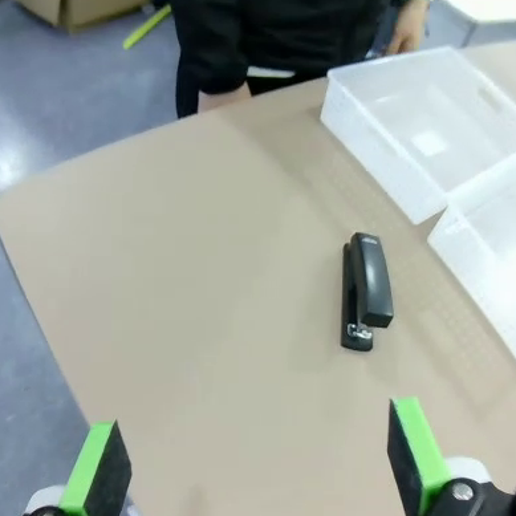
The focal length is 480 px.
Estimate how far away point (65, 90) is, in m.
1.829
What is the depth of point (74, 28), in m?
2.003
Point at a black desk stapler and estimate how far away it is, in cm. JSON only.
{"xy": [366, 289], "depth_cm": 43.1}
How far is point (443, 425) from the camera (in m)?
0.435
